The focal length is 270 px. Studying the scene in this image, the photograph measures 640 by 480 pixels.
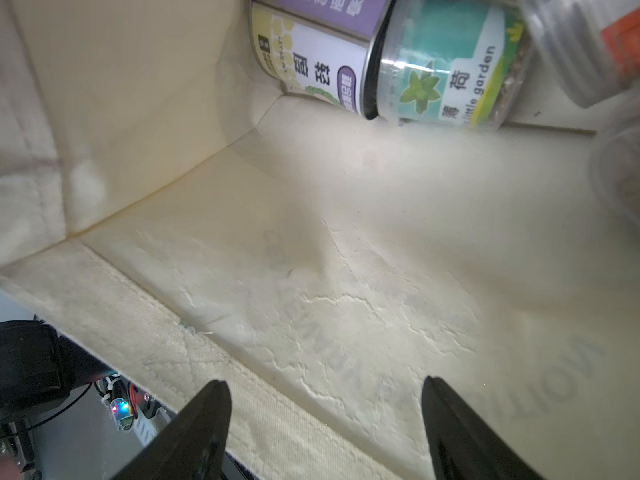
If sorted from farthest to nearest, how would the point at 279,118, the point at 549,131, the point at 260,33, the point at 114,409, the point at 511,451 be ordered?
1. the point at 114,409
2. the point at 279,118
3. the point at 260,33
4. the point at 549,131
5. the point at 511,451

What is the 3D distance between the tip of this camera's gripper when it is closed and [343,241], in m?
0.091

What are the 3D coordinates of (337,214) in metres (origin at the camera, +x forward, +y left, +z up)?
(0.180, -0.012, 0.016)

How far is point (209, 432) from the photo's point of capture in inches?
3.18

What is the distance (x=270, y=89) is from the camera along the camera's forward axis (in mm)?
215

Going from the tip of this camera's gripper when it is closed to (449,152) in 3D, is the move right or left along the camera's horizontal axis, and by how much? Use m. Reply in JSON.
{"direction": "right", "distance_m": 0.080}

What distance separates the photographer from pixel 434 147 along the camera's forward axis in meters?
0.173

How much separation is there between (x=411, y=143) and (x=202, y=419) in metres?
0.177

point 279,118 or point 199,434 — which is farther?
point 279,118

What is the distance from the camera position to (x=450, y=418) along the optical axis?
0.245 feet

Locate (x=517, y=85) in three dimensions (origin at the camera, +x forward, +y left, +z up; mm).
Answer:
(126, -95, 69)

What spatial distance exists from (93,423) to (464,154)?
59.4 centimetres

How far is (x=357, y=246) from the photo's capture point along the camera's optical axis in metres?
0.169

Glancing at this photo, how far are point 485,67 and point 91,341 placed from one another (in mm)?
226

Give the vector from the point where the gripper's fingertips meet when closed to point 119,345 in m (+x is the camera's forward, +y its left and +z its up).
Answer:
(0.041, 0.103, 0.001)

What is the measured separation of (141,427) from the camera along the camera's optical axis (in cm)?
35.4

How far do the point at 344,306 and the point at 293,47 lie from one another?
0.151 meters

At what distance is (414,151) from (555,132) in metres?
0.075

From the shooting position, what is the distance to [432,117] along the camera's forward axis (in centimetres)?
15.2

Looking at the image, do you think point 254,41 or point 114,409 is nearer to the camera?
point 254,41

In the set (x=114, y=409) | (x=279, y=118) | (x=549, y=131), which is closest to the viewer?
(x=549, y=131)

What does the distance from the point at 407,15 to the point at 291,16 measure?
0.232 feet

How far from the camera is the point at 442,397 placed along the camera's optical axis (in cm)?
8.1

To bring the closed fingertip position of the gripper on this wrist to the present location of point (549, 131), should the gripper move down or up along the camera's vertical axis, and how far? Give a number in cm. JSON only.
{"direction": "up", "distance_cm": 10.8}

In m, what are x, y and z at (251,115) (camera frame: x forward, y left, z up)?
(0.217, 0.055, 0.094)

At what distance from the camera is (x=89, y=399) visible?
16.83 inches
